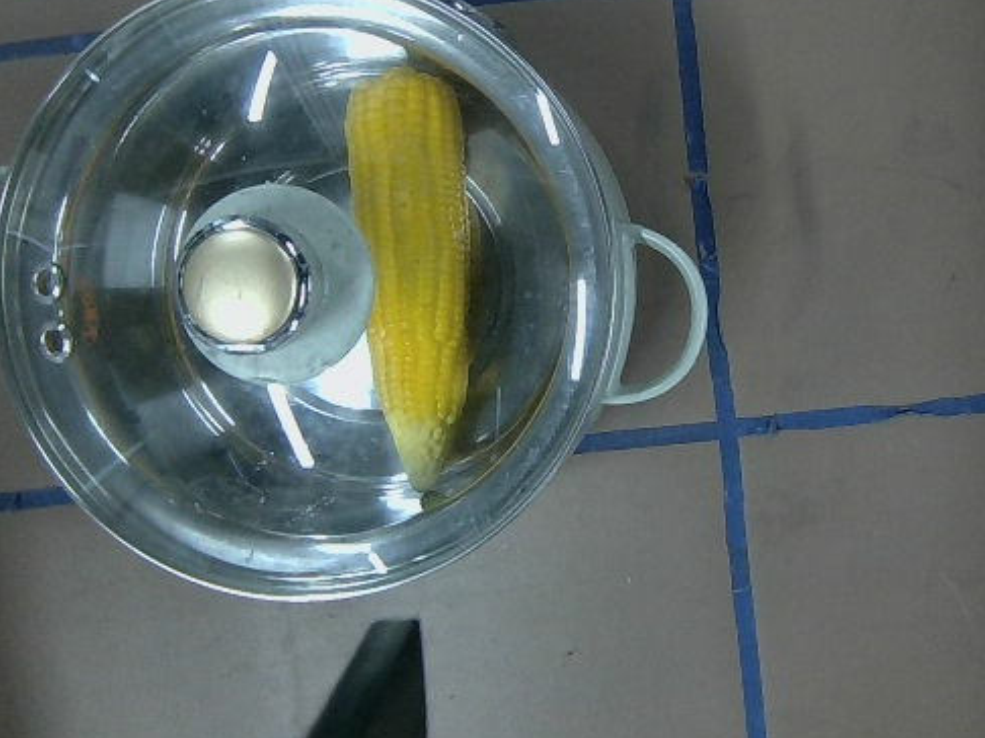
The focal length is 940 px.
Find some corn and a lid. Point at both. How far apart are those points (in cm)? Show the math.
Corn: pixel (402, 116), depth ≈ 38.7 cm
Lid: pixel (232, 455), depth ≈ 41.2 cm
Offset in the image plane ≈ 16.5 cm
Depth offset = 41.2 - 38.7 = 2.5 cm
Straight-line distance = sqrt(offset in the image plane^2 + depth offset^2) = sqrt(16.5^2 + 2.5^2) = 16.7 cm
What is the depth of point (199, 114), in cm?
38.9
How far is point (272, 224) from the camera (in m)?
0.30
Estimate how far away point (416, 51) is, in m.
0.37
